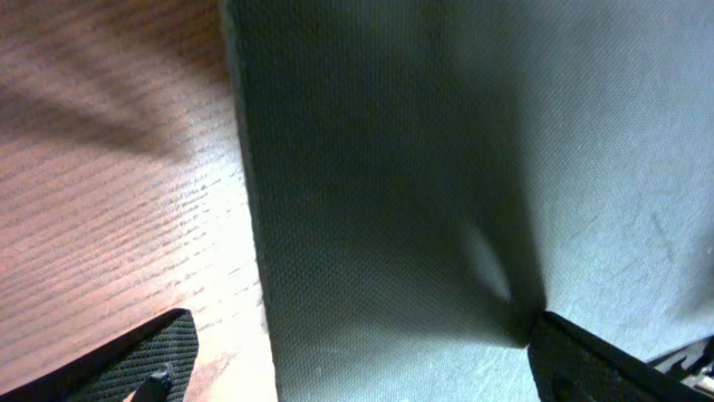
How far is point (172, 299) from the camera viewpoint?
156 millimetres

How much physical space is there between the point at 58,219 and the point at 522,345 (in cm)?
15.9

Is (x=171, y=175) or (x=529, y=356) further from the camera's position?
(x=171, y=175)

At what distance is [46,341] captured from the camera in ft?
0.480

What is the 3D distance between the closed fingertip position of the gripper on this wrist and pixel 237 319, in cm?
9.7

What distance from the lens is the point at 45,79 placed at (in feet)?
0.364

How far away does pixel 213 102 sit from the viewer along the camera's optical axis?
5.06 inches

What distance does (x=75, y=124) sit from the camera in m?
0.118

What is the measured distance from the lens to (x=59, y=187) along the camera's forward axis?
12.4 cm

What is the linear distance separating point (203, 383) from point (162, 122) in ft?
0.433

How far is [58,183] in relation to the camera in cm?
12.4

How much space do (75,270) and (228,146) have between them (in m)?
0.076

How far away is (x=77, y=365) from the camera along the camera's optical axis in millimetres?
64

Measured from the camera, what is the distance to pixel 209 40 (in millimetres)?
120

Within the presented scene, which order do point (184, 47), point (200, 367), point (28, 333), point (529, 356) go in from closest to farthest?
point (529, 356) → point (184, 47) → point (28, 333) → point (200, 367)

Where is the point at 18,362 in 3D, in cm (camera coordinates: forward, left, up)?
(14.7, 13.9, -6.5)

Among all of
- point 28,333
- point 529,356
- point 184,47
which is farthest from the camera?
point 28,333

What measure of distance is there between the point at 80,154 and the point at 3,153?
0.067ft

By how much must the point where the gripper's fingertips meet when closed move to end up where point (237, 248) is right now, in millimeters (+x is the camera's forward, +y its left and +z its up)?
(60, 52, 14)

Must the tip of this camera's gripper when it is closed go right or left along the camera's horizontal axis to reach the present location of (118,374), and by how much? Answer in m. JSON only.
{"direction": "left", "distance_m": 0.045}

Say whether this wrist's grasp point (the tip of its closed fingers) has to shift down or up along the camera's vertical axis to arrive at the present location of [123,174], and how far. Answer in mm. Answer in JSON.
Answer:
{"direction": "up", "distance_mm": 43}

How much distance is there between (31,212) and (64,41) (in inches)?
2.37

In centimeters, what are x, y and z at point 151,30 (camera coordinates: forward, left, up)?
(11.4, 6.6, 5.4)

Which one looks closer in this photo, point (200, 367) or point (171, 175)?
point (171, 175)

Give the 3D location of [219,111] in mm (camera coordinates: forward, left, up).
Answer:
(130, 51, 33)

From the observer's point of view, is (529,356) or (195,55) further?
(195,55)

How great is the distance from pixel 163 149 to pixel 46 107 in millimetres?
35
